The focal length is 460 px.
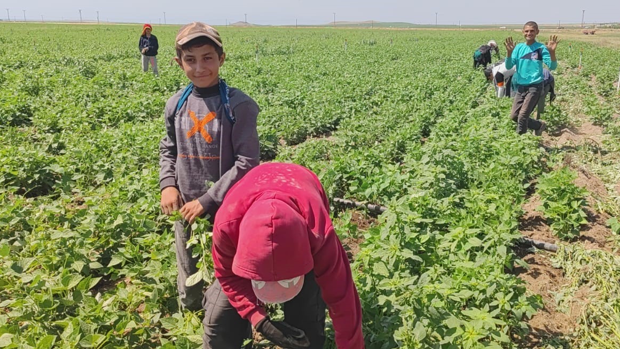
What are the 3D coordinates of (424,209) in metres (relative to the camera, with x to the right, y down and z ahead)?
(1.01, 0.31, 4.00)

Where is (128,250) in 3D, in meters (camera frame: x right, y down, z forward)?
(-1.38, 0.59, 3.71)

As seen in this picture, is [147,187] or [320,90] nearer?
[147,187]

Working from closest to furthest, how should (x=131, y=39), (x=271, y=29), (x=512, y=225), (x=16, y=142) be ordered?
(x=512, y=225), (x=16, y=142), (x=131, y=39), (x=271, y=29)

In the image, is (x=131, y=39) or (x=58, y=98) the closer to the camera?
(x=58, y=98)

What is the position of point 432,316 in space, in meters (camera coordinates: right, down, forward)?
(0.64, 0.74, 2.36)

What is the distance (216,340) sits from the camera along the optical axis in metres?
2.17

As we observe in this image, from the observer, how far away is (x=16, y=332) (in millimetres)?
2634

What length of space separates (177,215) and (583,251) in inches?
129

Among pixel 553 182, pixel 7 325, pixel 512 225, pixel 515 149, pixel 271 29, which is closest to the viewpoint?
pixel 7 325

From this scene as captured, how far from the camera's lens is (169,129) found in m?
2.72

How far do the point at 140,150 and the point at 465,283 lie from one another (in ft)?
16.1

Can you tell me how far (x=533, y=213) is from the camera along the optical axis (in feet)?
15.8

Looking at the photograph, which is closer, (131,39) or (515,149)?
(515,149)

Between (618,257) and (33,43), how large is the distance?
29.8 meters

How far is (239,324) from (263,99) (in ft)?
30.7

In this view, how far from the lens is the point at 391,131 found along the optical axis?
769 centimetres

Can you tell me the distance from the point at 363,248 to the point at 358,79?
11.1 m

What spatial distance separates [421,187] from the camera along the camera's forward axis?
15.0 ft

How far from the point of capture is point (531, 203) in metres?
5.02

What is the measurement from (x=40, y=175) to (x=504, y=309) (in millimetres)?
5357

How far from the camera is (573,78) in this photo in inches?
601

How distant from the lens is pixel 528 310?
2689mm
